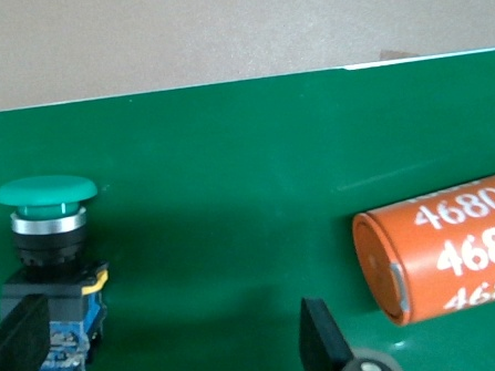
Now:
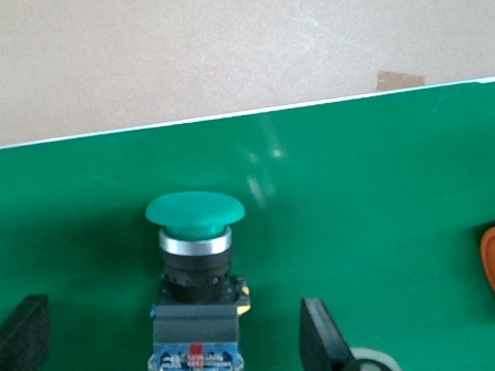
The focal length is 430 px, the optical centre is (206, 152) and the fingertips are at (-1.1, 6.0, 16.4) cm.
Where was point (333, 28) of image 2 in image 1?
[337, 6]
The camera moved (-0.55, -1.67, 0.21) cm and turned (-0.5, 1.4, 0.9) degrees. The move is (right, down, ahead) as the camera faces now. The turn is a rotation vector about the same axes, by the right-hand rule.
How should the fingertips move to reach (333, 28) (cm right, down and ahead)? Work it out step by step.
Same point in image 1: (337, 6)
Lens distortion: small
With the camera's turn undone = (337, 6) rotated by (0.5, -1.4, -0.9) degrees = (324, 1)
Disparity in y = 1 − 28 = -27 px
Pixels from centre = 1 − 152 = -151 px
Depth = (focal length × move down − pixels from centre × move ahead) / disparity = (430 × (-1.67) − (-151) × 0.21) / (-27) = (-718.1 − (-31.71)) / (-27) = -686.39 / (-27) = 25.4 cm
Right of the camera = (x − centre x) × depth / focal length = (333 − 206) × 25.4 / 430 = 7.5 cm
Down from the camera = (y − centre y) × depth / focal length = (28 − 152) × 25.4 / 430 = -7.3 cm
Offset = (right, down, depth) − fingertips = (7.5, -7.3, 25.4) − (-1.1, 6.0, 16.4) = (8.6, -13.3, 9.0) cm
Is that point where the fingertips would close? no
